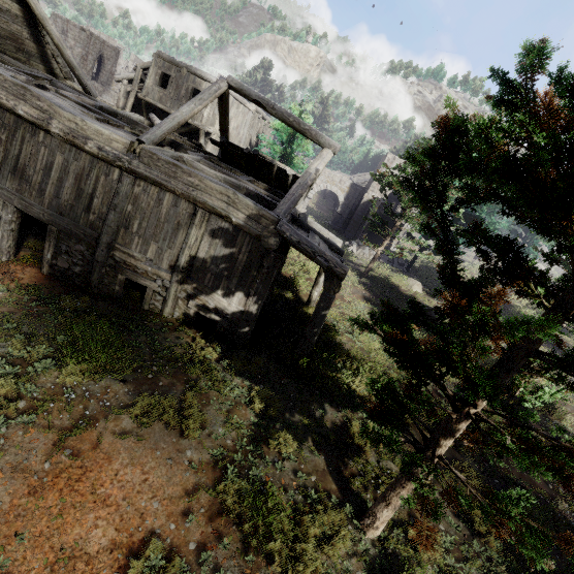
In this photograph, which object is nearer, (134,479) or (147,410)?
(134,479)

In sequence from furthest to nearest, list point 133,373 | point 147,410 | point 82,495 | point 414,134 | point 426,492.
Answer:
1. point 414,134
2. point 133,373
3. point 147,410
4. point 82,495
5. point 426,492

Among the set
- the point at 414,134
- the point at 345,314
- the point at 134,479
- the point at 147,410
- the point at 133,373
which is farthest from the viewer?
the point at 414,134

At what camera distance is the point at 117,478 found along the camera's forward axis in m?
5.45

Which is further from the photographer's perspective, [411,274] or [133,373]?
[411,274]

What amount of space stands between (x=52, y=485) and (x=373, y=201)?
18.8 m

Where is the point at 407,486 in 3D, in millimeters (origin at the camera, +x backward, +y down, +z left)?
(-5955, 3616, -2169)

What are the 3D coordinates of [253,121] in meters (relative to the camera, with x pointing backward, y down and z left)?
(-25.62, -12.73, 2.62)

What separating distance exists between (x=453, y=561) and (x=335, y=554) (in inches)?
107

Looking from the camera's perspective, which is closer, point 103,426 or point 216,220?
point 103,426

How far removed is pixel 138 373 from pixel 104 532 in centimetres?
326

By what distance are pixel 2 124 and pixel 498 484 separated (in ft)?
56.1

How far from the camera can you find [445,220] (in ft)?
18.1

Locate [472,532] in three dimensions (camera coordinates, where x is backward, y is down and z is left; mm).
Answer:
(-7352, 5470, -4125)

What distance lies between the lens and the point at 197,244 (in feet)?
31.9

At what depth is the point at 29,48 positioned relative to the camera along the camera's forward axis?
1471 cm

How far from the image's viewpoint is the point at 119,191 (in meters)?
9.46

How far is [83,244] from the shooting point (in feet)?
33.0

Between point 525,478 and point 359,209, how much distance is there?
31218 mm

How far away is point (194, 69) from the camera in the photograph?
22.3m

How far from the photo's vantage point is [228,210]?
9.36 meters

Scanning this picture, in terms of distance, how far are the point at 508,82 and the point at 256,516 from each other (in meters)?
7.20

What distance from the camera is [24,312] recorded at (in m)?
8.27
